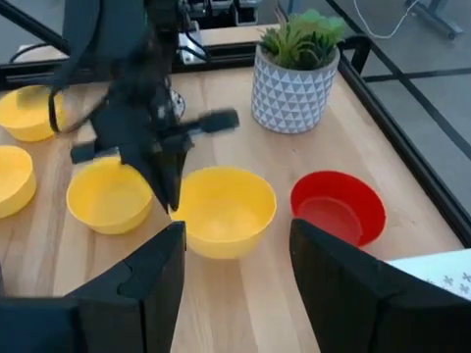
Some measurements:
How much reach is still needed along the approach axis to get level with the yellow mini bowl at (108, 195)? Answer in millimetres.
335 mm.
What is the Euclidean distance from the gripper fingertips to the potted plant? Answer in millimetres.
Around 430 mm, I'd say.
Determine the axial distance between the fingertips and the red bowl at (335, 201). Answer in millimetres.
Around 323 mm forward.
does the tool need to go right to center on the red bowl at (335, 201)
Yes.
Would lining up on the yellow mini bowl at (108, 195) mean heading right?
No.
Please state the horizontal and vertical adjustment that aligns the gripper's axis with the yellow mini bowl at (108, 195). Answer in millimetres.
The gripper should go 155 mm left and 133 mm down.
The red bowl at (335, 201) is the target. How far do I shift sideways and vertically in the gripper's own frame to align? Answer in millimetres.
To line the gripper up with the red bowl at (335, 201) in its own frame, it should move 177 mm right and 137 mm down.
